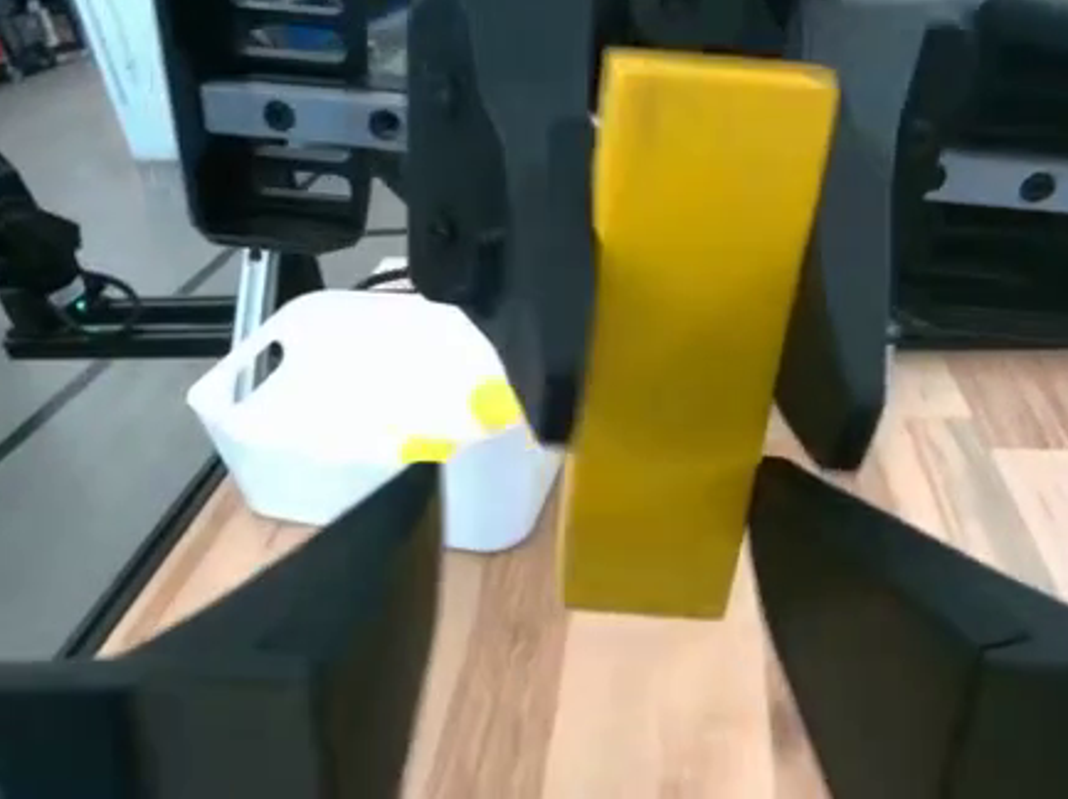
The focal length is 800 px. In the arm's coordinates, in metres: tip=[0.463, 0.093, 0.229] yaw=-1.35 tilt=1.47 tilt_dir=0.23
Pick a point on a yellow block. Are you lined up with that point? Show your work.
Yellow block: at (694, 334)
Where the gripper would land if it went straight down: (594, 497)
Error right in the image ≈ 0.014 m
Error up in the image ≈ -0.003 m
Image right, in the arm's axes = (cos(yaw), sin(yaw)) = (cos(-1.35), sin(-1.35)) = (0.219, -0.976)
Image up, in the arm's axes = (-sin(yaw), cos(yaw)) = (0.976, 0.219)
Move = error right * image right + error up * image up = 0.014 * (0.219, -0.976) + (-0.003) * (0.976, 0.219) = (0.000, -0.014) m
Goal = tip + move = (0.463, 0.093) + (0.000, -0.014) = (0.463, 0.079) m
Length of the move = sqrt(0.000^2 + (-0.014)^2) = 0.014 m
Lined up (within 0.02 m)? 0.014 < 0.02, so yes
